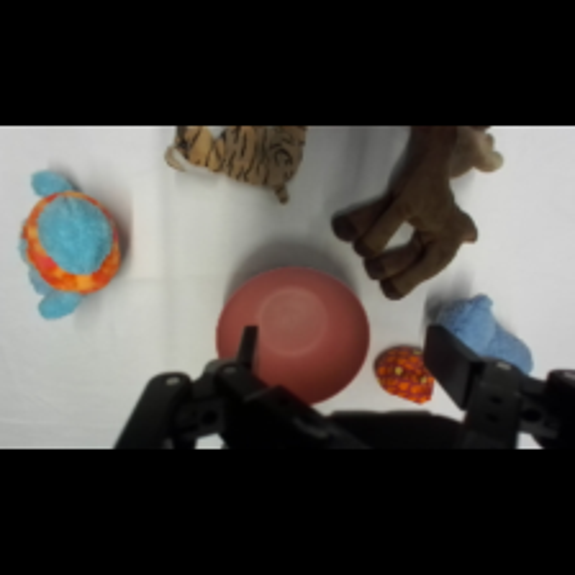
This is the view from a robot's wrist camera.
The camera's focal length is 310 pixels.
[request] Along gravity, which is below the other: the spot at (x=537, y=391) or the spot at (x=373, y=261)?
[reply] spot at (x=373, y=261)
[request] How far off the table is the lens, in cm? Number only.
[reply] 38.5
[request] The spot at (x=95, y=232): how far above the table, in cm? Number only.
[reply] 7.7
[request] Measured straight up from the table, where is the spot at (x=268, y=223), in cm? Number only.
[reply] 0.0
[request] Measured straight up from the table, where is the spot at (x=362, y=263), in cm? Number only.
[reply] 0.0
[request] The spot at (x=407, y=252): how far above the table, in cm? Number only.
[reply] 1.8
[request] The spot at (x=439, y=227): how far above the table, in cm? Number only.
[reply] 4.9
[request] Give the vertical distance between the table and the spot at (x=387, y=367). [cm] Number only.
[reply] 3.2
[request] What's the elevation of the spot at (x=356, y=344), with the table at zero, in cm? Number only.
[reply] 4.5
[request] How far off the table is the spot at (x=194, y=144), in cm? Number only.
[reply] 4.6
